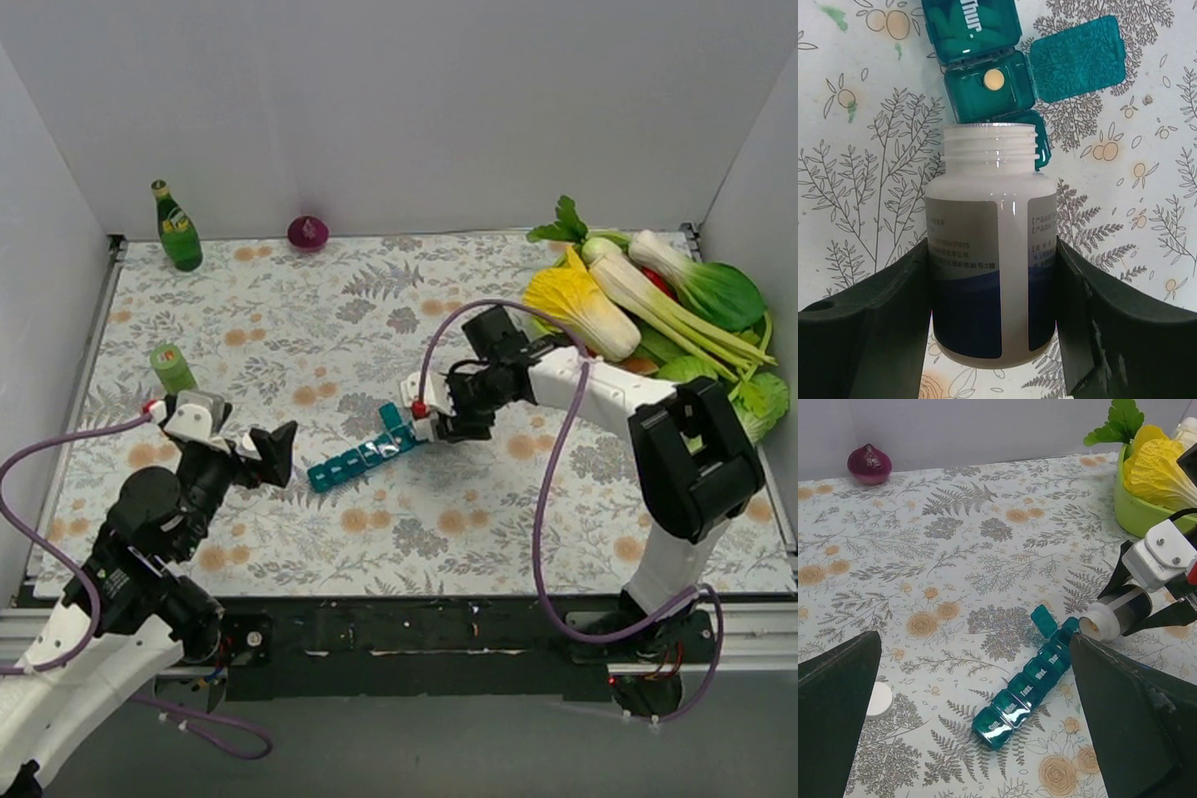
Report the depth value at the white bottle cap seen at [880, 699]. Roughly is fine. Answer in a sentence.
The depth at the white bottle cap seen at [880, 699] is 346 mm.
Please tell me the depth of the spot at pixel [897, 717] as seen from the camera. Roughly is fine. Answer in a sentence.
The spot at pixel [897, 717] lies at roughly 348 mm from the camera.
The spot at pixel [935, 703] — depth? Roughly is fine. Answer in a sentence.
The camera is separated from the spot at pixel [935, 703] by 365 mm.
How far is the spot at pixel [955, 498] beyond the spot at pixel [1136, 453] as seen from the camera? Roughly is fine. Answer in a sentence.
In this image, the spot at pixel [955, 498] is behind the spot at pixel [1136, 453] by roughly 83 mm.
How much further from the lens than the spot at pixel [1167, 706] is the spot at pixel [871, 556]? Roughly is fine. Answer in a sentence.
How much farther the spot at pixel [871, 556] is than the spot at pixel [1167, 706] from the camera: 410 mm.
